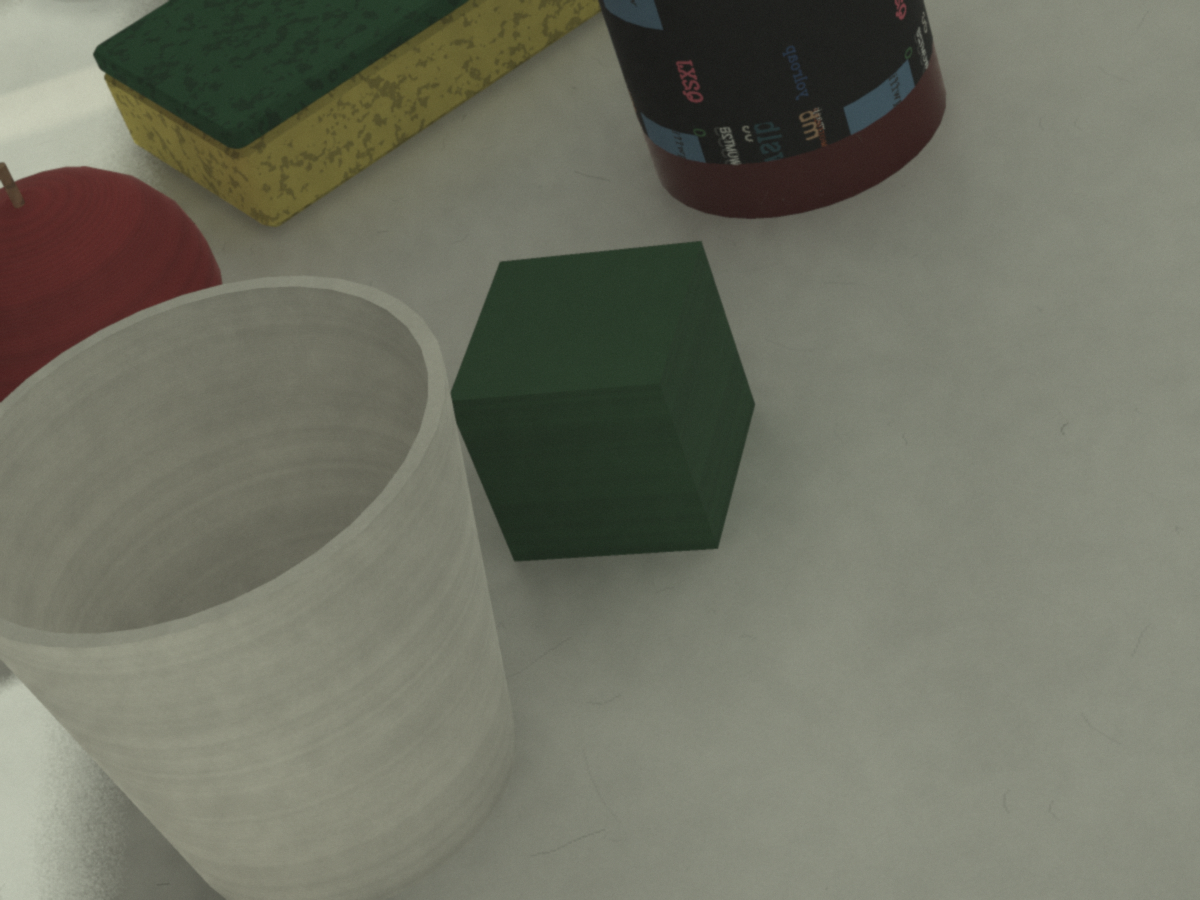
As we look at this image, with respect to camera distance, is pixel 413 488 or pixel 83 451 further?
pixel 83 451

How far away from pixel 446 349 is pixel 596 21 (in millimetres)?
127

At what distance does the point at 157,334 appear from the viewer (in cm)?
49.9

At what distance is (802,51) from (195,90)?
0.529ft

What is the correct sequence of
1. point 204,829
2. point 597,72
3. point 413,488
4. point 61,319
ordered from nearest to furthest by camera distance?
point 413,488
point 204,829
point 61,319
point 597,72

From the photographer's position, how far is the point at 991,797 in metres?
0.47

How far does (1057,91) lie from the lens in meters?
0.62

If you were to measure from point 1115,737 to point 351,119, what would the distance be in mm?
275

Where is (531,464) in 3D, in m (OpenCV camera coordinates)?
(-0.013, 0.003, 0.528)

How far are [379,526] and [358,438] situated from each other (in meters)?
0.07

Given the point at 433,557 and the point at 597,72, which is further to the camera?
the point at 597,72

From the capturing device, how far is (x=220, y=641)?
43.1 cm

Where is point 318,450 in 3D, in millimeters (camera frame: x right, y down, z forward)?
(-52, 0, 510)

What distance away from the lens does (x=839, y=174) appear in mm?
604

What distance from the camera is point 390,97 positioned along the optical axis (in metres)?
0.67

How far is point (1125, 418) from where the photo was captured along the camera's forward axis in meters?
0.53

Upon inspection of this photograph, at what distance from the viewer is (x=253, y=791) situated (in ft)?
1.51
